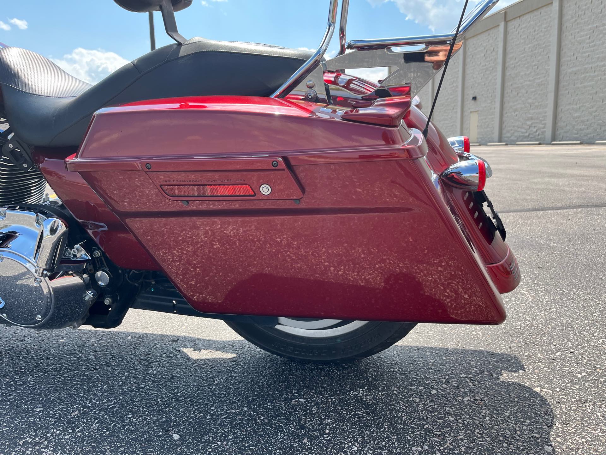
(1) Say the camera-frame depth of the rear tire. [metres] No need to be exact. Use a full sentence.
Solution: The rear tire has a depth from the camera of 1.2 m.
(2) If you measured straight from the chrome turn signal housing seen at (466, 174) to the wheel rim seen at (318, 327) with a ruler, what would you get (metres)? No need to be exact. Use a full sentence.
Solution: As the crow flies, the chrome turn signal housing seen at (466, 174) to the wheel rim seen at (318, 327) is 0.4 m.
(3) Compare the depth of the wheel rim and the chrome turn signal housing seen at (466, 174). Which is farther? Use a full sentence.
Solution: For the wheel rim versus the chrome turn signal housing seen at (466, 174), the deeper object is the wheel rim.
